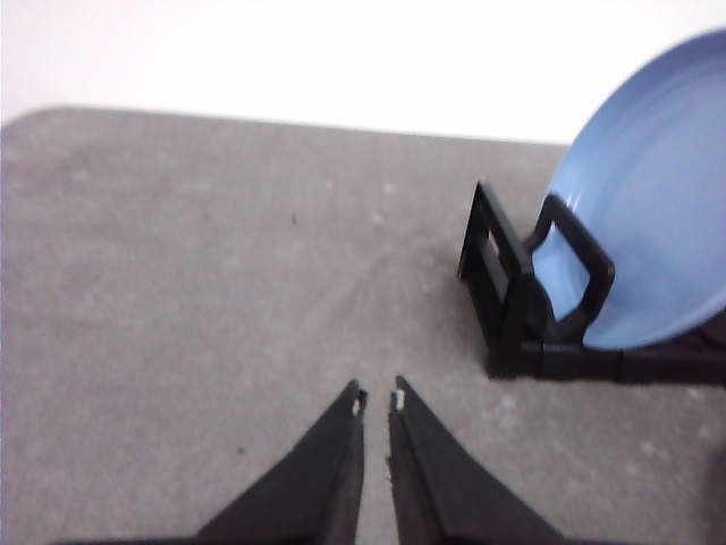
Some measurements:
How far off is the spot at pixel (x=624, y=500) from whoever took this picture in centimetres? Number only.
25.4
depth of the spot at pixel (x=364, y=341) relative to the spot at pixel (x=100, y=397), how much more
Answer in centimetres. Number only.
6.0
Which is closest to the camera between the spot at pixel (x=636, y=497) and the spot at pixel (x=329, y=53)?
spot at pixel (x=636, y=497)
